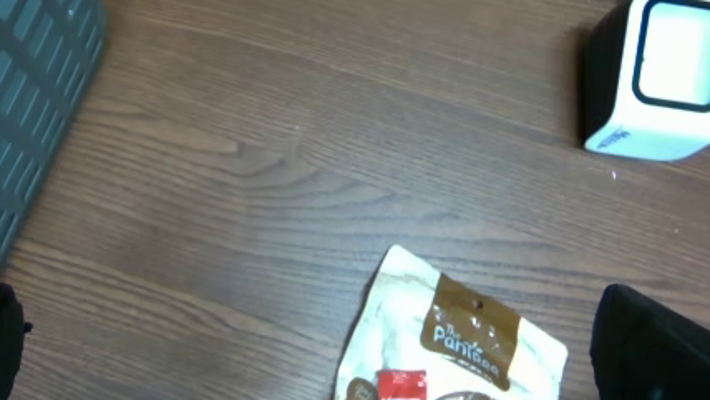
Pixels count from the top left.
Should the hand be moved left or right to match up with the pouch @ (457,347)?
Going by the photo, right.
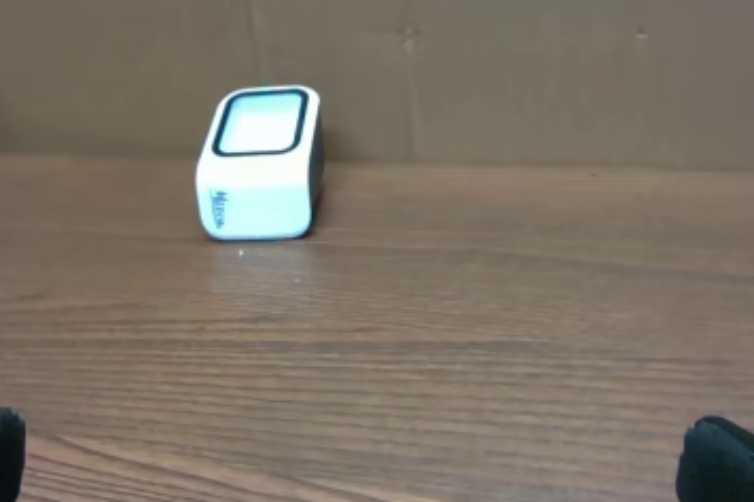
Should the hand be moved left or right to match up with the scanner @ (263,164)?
Going by the photo, left.
